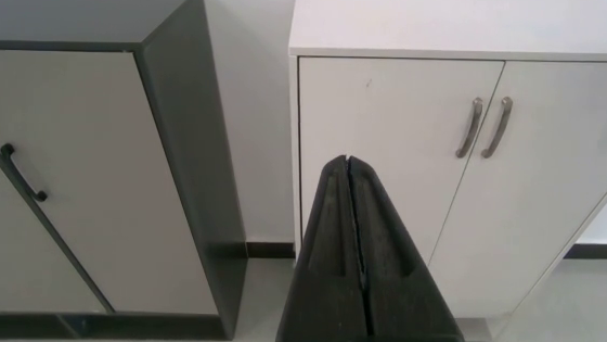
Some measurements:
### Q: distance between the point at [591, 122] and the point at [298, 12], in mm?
Approximately 427 mm.

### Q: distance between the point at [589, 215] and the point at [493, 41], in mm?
Approximately 363 mm.

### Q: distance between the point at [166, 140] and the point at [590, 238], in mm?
Approximately 1262 mm.

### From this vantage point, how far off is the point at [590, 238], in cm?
Maybe 109.0 cm.

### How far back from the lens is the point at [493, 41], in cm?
I'd estimate 43.9 cm.

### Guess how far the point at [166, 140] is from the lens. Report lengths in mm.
I'd estimate 508 mm.

